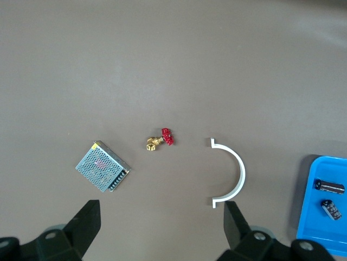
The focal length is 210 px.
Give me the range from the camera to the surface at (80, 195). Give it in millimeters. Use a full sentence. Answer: The surface at (80, 195) is at a depth of 654 millimeters.
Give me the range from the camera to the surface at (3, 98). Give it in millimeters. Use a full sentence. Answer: The surface at (3, 98) is at a depth of 650 millimeters.
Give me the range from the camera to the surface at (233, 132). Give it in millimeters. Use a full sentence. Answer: The surface at (233, 132) is at a depth of 597 millimeters.
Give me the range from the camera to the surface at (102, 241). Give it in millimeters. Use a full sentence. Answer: The surface at (102, 241) is at a depth of 661 millimeters.
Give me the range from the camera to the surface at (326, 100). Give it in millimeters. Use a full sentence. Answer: The surface at (326, 100) is at a depth of 567 millimeters.
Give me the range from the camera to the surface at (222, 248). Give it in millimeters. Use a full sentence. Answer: The surface at (222, 248) is at a depth of 628 millimeters.
